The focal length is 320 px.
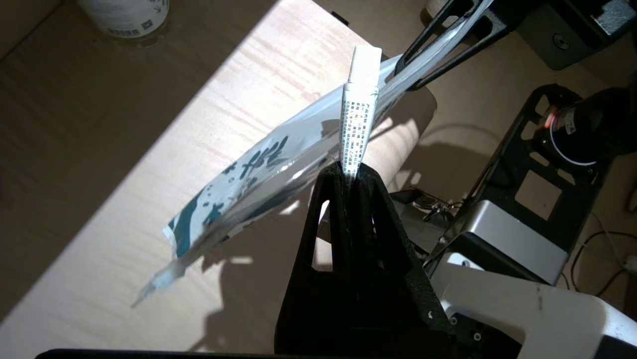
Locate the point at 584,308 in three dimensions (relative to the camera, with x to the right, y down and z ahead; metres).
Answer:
(0.178, 0.083, 0.214)

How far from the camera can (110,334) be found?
0.891ft

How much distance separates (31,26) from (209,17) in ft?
0.513

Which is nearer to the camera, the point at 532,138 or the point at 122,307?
the point at 122,307

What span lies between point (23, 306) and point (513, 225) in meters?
0.539

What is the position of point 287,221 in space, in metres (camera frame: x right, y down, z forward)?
(-0.029, 0.034, 0.306)

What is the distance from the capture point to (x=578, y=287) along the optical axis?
1237 millimetres

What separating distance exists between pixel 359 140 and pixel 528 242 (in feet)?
1.412

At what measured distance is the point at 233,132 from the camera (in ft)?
1.019

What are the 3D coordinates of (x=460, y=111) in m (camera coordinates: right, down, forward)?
(0.532, -0.274, 1.209)

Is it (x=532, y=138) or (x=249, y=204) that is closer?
(x=249, y=204)

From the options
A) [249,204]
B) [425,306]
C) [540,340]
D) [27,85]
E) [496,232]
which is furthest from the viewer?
[496,232]

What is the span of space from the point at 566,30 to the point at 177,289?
0.327 meters

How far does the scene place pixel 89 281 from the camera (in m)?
0.274

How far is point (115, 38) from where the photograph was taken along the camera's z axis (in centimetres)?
28.9

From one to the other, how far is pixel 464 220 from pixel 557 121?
7.50 inches

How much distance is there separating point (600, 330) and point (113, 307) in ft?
1.173

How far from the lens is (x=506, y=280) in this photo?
300 millimetres

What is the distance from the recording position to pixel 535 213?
17.81 inches

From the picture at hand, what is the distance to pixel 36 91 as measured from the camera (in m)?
0.289

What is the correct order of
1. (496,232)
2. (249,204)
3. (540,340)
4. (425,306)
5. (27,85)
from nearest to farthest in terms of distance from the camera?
(425,306), (249,204), (540,340), (27,85), (496,232)

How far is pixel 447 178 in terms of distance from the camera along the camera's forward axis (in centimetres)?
117.3

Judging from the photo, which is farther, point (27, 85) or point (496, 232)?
point (496, 232)
